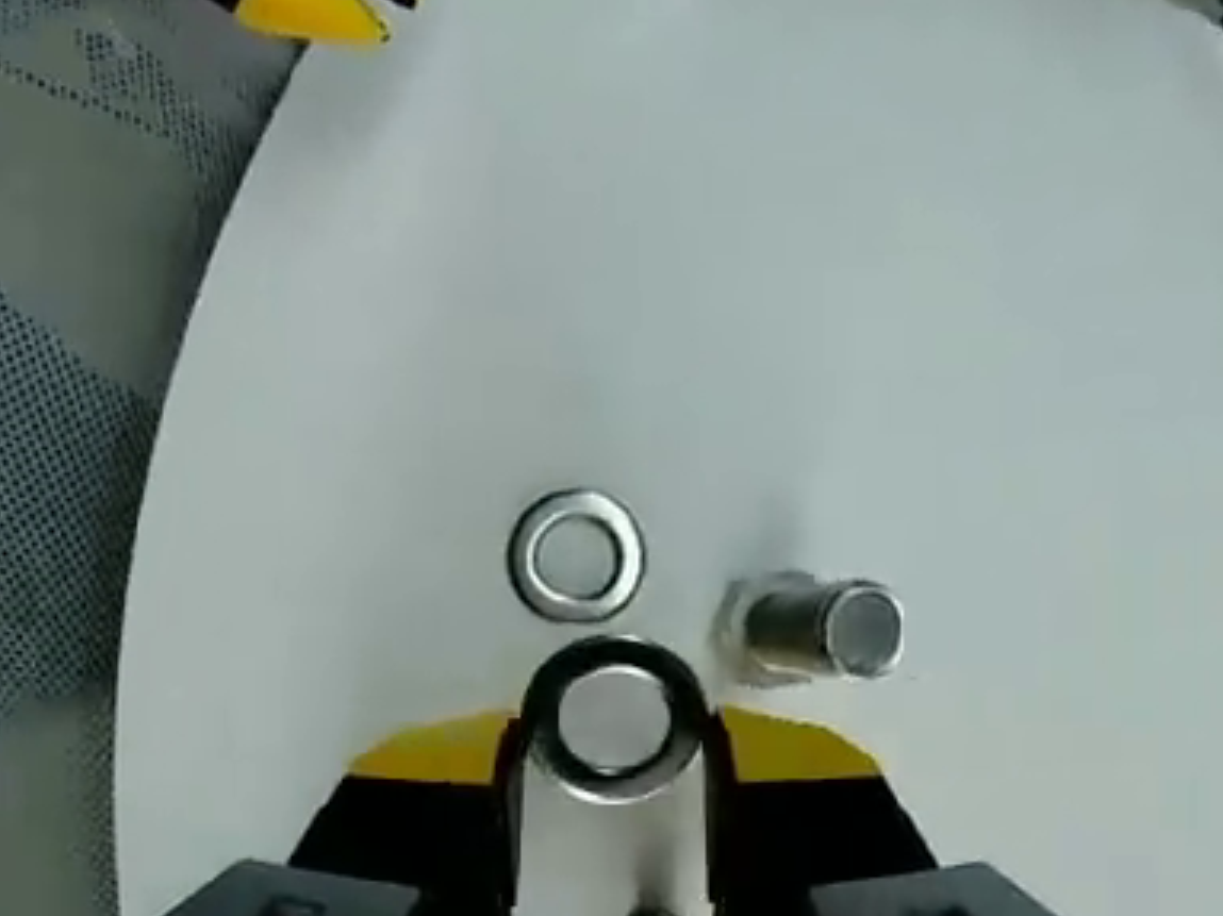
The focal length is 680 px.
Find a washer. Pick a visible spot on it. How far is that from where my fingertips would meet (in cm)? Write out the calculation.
Where the fingertips would meet: pixel (645, 693), depth ≈ 12.8 cm
Washer: pixel (592, 509), depth ≈ 18.0 cm
Ahead = object depth - fingertip depth = 18.0 - 12.8 = 5.2 cm
Right of the fingertips ≈ -1.0 cm
Down from the fingertips ≈ -3.1 cm
Straight-line distance = √(ahead² + right² + down²) = √(5.2² + (-1.0)² + (-3.1)²) = 6.1 cm
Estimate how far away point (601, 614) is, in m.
0.172
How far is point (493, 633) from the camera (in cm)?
17.1
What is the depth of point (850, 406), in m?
0.189
